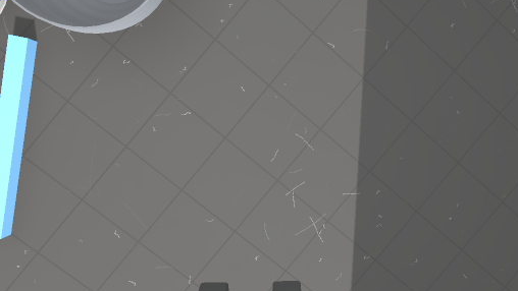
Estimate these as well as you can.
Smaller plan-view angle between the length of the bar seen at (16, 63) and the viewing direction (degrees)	6
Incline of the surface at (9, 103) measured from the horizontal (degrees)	0
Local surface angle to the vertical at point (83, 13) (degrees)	49
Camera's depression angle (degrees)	86
